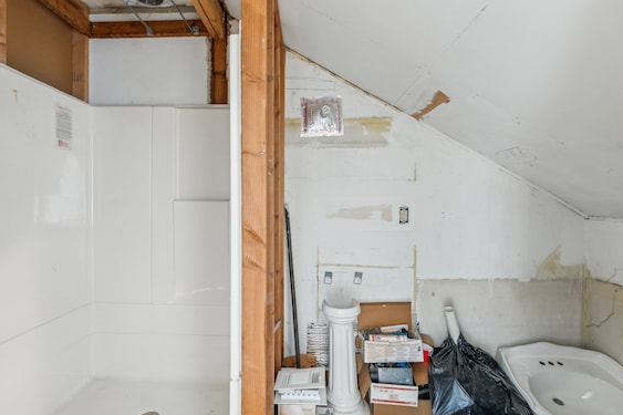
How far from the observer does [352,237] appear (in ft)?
7.04

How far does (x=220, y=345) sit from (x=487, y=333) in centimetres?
175

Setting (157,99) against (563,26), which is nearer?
(563,26)

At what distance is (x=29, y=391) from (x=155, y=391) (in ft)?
2.05

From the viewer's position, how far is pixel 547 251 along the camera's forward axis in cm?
218

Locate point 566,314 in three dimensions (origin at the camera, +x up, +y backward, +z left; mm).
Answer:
(-713, -2186, -1679)

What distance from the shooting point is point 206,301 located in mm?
2017

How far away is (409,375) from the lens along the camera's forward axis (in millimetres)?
1833

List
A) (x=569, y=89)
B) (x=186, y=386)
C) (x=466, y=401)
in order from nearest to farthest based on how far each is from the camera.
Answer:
1. (x=569, y=89)
2. (x=466, y=401)
3. (x=186, y=386)

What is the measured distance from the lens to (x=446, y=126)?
6.66ft

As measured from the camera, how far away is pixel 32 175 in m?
1.59

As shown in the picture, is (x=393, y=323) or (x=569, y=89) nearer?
(x=569, y=89)

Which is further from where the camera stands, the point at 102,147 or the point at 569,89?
the point at 102,147

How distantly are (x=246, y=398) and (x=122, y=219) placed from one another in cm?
144

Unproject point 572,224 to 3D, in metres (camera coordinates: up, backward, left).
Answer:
(-0.11, -2.18, -1.70)

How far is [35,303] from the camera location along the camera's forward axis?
5.20ft

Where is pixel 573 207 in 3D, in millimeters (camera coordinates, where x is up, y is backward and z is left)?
(-3, -2164, -1694)

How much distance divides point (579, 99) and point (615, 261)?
1.34 m

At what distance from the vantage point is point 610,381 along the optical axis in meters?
1.86

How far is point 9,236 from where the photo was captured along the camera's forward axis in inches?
57.6

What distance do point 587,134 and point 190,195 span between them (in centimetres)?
203

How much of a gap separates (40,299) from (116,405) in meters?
0.72

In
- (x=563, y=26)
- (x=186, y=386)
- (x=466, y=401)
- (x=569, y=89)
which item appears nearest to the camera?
(x=563, y=26)
